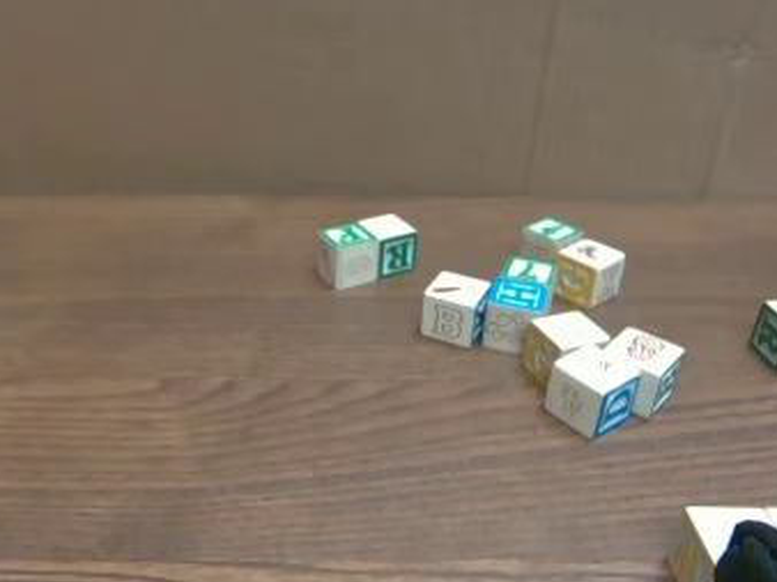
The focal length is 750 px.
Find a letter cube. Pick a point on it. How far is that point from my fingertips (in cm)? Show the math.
Where the fingertips would meet: at (309, 563), depth ~ 9.5 cm
Letter cube: at (596, 378), depth ~ 34.9 cm
Ahead = object depth - fingertip depth = 34.9 - 9.5 = 25.4 cm
Right of the fingertips ~ 13.2 cm
Down from the fingertips ~ 0.3 cm
Total distance = sqrt(ahead**2 + right**2 + down**2) = sqrt(25.4**2 + 13.2**2 + 0.3**2) = 28.6 cm
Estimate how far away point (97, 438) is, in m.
0.357
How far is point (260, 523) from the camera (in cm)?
31.1
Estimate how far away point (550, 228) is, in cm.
48.3
